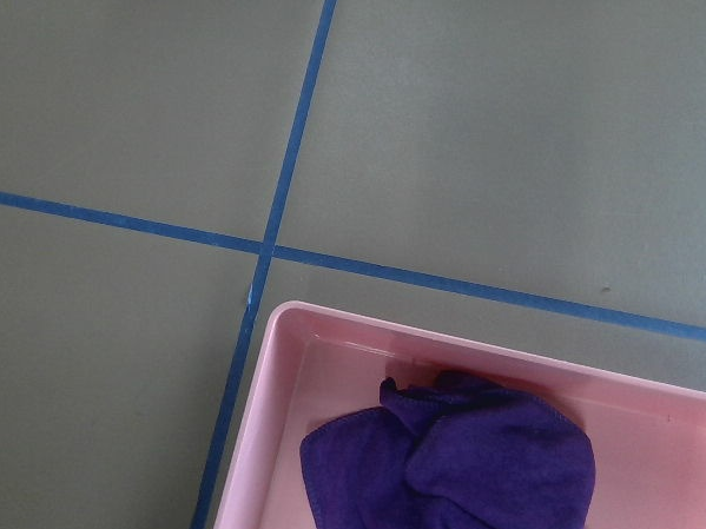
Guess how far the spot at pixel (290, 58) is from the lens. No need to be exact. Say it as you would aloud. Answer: Forty-six centimetres
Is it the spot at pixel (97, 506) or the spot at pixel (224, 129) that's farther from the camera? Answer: The spot at pixel (224, 129)
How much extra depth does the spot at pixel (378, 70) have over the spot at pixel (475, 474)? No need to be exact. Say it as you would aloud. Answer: Ten centimetres
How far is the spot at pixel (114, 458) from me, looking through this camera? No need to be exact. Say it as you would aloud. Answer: Forty centimetres
